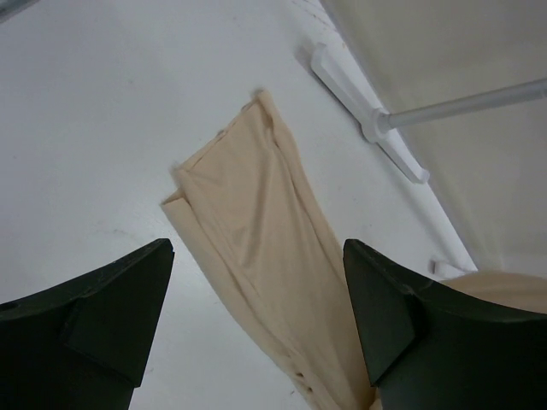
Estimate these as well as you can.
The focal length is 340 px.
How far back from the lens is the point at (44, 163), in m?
0.316 metres
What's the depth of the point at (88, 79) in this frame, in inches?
13.4 inches
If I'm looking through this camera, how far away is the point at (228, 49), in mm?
442 millimetres
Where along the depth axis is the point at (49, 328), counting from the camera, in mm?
66 millimetres
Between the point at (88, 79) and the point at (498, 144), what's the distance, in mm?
654 millimetres
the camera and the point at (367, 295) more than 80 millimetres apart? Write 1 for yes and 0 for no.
1
